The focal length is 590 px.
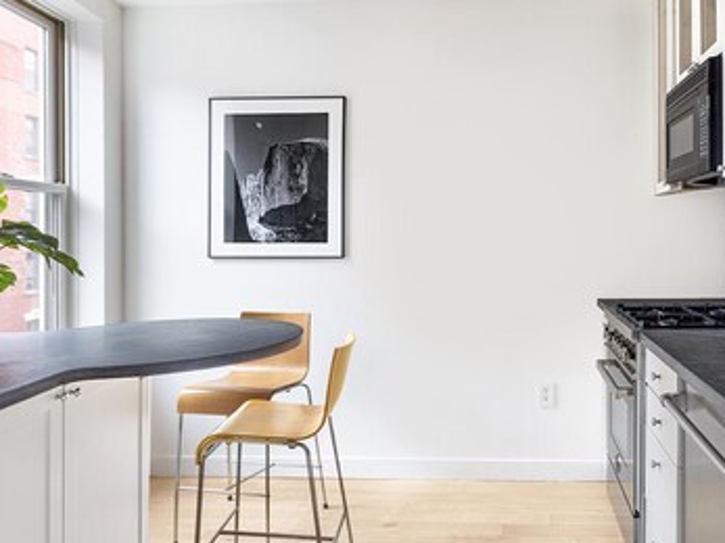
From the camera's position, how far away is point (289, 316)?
2835 millimetres

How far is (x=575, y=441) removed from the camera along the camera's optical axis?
9.66 ft

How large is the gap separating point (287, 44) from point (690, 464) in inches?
107

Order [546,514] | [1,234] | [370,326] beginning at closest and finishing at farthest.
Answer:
[1,234], [546,514], [370,326]

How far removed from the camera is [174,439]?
11.3 feet

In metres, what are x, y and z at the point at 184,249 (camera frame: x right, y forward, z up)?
(-0.91, 3.37, 0.13)

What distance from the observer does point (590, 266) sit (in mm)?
2864

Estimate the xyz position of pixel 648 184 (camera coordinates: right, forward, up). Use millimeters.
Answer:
(1437, 2754, 433)

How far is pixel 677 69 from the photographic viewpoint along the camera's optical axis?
2280 millimetres

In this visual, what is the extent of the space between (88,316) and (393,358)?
155 centimetres

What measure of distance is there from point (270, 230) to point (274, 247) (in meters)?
0.09

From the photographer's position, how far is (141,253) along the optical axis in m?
3.41

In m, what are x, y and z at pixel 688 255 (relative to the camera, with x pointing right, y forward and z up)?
(1.63, 2.74, 0.07)

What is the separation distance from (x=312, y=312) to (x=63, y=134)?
4.99ft

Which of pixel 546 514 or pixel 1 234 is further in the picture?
pixel 546 514

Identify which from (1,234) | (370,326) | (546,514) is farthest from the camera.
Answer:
(370,326)

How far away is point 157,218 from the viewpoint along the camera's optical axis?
3387mm

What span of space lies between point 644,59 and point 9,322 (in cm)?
320

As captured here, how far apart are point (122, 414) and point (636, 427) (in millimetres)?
1697

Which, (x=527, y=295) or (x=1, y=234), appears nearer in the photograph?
(x=1, y=234)

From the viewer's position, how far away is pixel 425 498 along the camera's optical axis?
2925 millimetres

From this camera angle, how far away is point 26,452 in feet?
5.32
